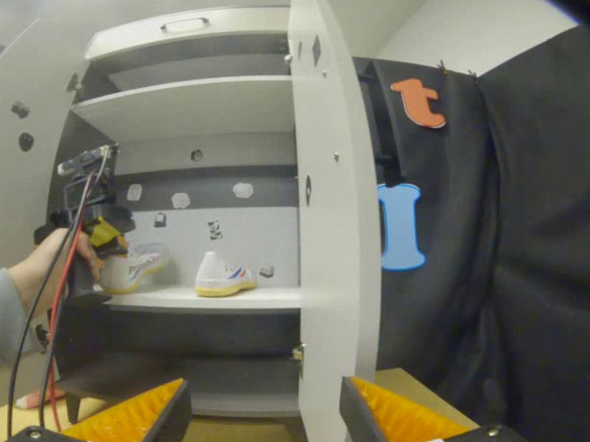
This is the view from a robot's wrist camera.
Prompt: Depth to the shoe cabinet at pixel (191, 158), please. In metres, please.
Response: 0.752 m

Prompt: which is nearer, the spot at pixel (320, 81) or the spot at pixel (391, 305)
Response: the spot at pixel (320, 81)

Prompt: which one is more distant the spot at pixel (275, 323) or the spot at pixel (95, 229)
Response: the spot at pixel (275, 323)

Prompt: distance from camera to the spot at pixel (111, 236), in metres?
Response: 0.404 m

Prompt: need distance the shoe cabinet at pixel (191, 158) to the spot at pixel (275, 323)
In metres, please.
Response: 0.557 m

Prompt: How far is the spot at pixel (475, 124) from me, looking through this camera, in metres?
Response: 1.030 m

Prompt: How far does the camera sit from the spot at pixel (50, 159), in metres?
Response: 0.418 m

